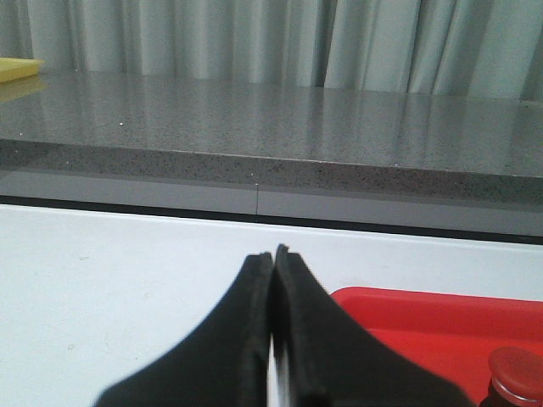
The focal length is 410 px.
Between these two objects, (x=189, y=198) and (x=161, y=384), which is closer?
(x=161, y=384)

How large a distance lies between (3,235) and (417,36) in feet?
3.258

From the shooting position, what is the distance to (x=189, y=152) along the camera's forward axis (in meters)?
0.543

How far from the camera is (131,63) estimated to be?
1.163 m

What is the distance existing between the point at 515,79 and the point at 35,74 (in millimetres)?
1213

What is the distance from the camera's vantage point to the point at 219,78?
1.140 meters

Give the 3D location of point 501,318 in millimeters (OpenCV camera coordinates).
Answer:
(208, 122, 382)

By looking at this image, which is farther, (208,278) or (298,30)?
(298,30)

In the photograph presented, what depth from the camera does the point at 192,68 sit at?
1129mm

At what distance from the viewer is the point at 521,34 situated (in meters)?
1.055

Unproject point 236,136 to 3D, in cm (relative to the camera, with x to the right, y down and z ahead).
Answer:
(-5.4, -7.1, 62.1)

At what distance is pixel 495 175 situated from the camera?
517 millimetres

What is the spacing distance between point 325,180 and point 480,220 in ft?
0.697

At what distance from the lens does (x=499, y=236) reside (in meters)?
0.561

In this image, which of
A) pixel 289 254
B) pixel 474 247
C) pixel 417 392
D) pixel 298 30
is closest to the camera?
pixel 417 392

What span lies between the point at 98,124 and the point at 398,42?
29.91 inches

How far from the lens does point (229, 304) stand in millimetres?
92

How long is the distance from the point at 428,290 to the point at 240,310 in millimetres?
412

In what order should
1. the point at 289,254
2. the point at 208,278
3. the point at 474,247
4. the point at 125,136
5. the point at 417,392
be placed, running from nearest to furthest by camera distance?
the point at 417,392 → the point at 289,254 → the point at 208,278 → the point at 474,247 → the point at 125,136

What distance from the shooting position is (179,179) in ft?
1.841

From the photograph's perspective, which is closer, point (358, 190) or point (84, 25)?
point (358, 190)

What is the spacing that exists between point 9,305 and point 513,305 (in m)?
0.470

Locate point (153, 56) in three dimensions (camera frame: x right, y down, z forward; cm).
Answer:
(-32.0, -34.5, 112.4)
